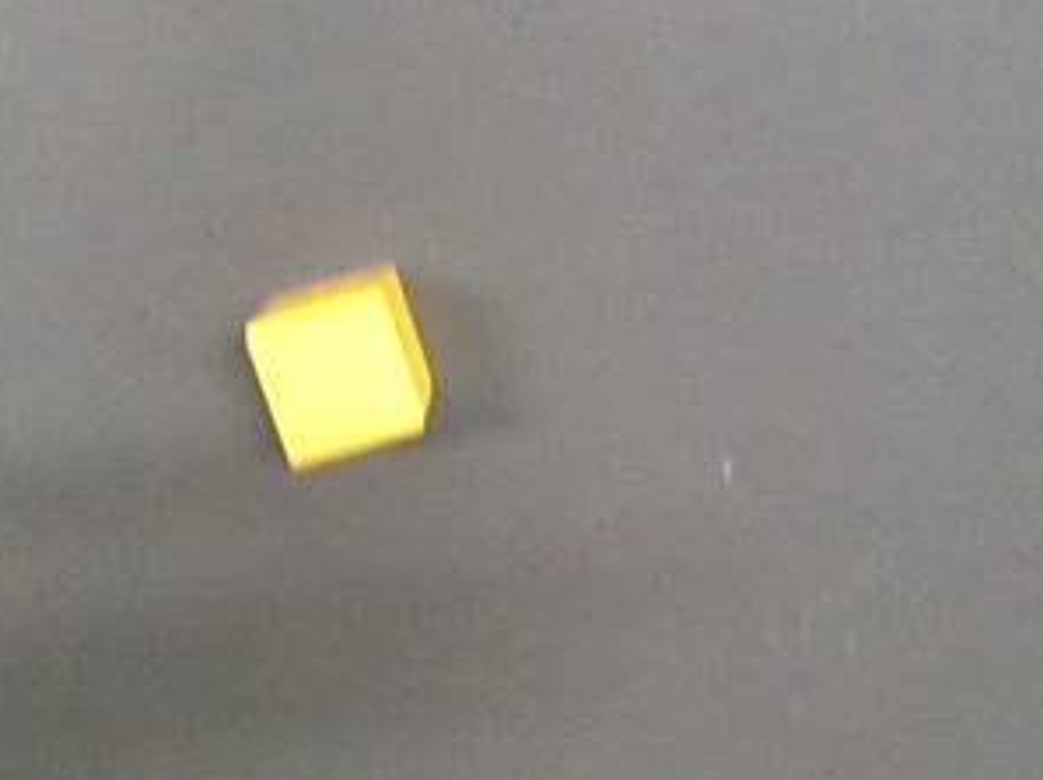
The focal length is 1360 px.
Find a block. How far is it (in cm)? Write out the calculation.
Position in the image: (334, 351)
Endpoints: (263, 394), (419, 342)
Apparent size = sqrt((419 - 263)^2 + (394 - 342)^2) = 164 px
Real size ≈ 5.6 cm
Depth = focal length * real size / apparent size = 1360 * 5.6 / 164 = 46.4 cm
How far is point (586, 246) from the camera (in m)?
0.500
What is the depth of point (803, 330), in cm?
50.7
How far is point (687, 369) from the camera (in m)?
0.511
